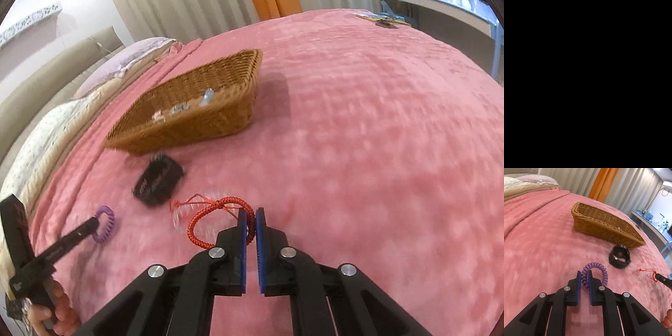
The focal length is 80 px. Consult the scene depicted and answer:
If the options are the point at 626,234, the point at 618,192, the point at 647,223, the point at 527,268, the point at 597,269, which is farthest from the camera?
the point at 618,192

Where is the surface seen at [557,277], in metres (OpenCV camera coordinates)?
(-0.049, 0.041, 0.117)

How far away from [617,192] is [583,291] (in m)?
2.198

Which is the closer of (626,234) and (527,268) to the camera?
(527,268)

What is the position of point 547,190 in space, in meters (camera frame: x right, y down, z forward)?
(-0.426, -0.661, 0.571)

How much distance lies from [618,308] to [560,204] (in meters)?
0.508

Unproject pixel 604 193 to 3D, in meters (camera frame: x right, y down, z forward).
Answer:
(0.414, -1.421, 1.504)

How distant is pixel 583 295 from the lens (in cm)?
11.3

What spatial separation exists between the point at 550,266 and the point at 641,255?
34.5cm

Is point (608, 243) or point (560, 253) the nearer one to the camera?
point (560, 253)

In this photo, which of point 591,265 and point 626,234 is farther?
point 626,234

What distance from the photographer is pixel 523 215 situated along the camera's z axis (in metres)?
0.181

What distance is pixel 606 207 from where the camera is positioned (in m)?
0.871

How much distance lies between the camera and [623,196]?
153.3 cm

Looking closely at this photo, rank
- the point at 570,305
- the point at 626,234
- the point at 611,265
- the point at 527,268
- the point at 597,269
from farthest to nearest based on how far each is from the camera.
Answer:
1. the point at 626,234
2. the point at 611,265
3. the point at 597,269
4. the point at 527,268
5. the point at 570,305

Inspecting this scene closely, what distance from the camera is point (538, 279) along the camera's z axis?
10.1cm

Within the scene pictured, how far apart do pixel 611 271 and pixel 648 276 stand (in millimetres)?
166

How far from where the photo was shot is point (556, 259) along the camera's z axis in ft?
0.458

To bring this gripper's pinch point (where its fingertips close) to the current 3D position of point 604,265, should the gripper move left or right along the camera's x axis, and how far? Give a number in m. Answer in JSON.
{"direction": "right", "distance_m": 0.041}

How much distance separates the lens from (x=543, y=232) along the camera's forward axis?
0.578ft

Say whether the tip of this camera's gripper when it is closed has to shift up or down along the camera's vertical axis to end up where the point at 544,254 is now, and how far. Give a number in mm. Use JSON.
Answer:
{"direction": "up", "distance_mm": 32}

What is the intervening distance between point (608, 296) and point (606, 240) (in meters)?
0.210

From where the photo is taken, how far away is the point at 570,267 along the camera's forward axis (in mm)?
139

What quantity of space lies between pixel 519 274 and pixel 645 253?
0.475 m

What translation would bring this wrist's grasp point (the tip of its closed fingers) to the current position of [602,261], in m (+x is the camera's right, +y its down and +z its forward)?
(0.038, -0.016, 0.052)

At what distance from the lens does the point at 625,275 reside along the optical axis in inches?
6.97

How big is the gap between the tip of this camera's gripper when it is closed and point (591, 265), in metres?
0.019
